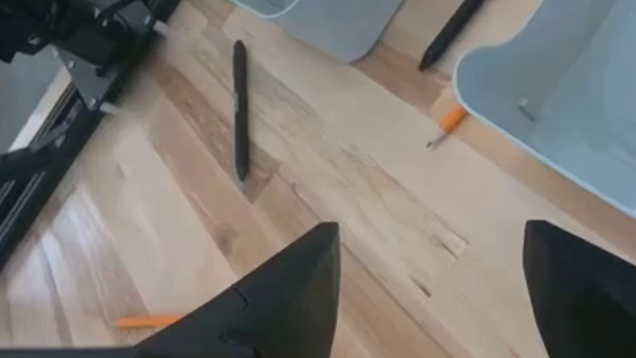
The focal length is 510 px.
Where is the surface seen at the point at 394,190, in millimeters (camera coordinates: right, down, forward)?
(49, 7, 323)

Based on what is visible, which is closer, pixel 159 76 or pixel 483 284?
pixel 483 284

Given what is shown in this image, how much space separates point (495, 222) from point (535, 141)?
49mm

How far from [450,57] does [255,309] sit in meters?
0.29

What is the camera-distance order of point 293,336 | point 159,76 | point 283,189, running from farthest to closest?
point 159,76
point 283,189
point 293,336

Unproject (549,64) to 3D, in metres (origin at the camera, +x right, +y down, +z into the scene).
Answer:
(0.121, -0.060, 0.253)

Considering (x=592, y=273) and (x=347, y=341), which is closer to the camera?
(x=592, y=273)

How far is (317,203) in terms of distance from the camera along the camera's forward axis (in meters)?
0.36

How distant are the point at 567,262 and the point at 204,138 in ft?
1.38

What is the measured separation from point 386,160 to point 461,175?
2.18 inches

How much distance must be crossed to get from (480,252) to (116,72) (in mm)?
461

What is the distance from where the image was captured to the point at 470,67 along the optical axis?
222 millimetres

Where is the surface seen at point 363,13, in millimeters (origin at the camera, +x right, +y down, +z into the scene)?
(31, -113, 345)

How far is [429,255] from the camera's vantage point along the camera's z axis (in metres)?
0.29

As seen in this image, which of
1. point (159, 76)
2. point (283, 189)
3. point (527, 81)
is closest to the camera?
point (527, 81)

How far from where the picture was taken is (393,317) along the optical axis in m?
0.30

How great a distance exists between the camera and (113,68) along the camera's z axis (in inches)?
23.07

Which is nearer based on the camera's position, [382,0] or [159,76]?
[382,0]

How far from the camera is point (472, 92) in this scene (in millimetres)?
222

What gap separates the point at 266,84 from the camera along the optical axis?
0.44m

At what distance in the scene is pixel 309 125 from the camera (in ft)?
1.28

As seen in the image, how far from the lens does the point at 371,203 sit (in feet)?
1.09

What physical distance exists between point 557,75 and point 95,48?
19.12 inches
